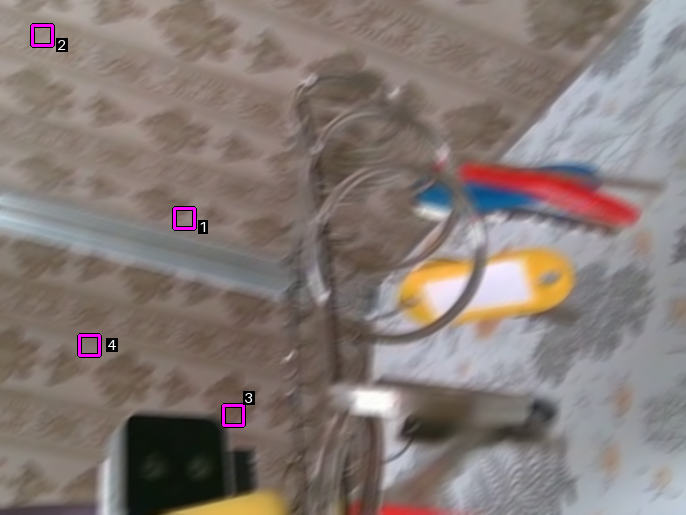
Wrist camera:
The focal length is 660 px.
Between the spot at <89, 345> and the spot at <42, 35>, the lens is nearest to the spot at <42, 35>.
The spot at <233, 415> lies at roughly 0.815 m from the camera.
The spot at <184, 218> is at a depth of 0.835 m.
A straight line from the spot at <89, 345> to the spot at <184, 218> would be 0.197 m long.
